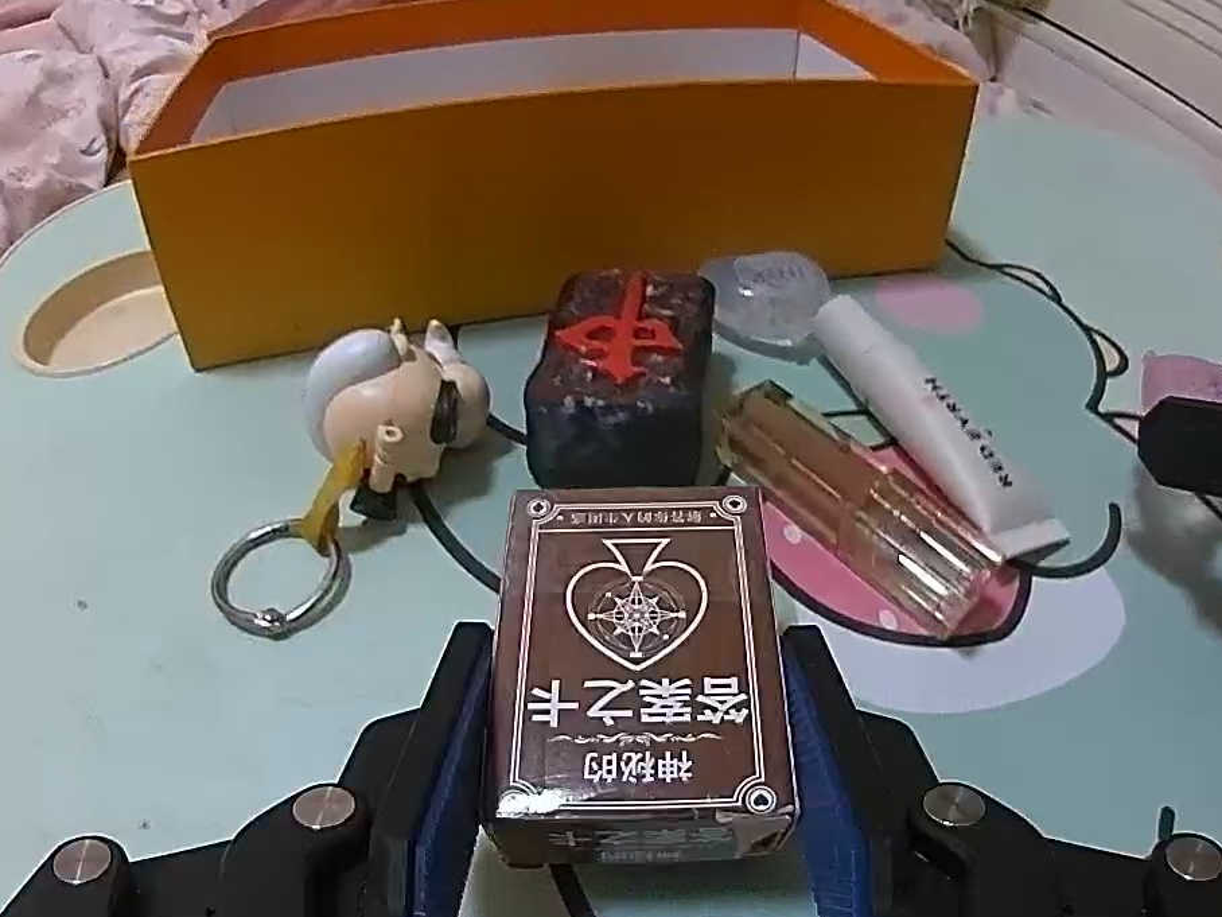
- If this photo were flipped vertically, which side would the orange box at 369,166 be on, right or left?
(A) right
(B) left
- B
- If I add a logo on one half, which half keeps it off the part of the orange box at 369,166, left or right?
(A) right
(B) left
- A
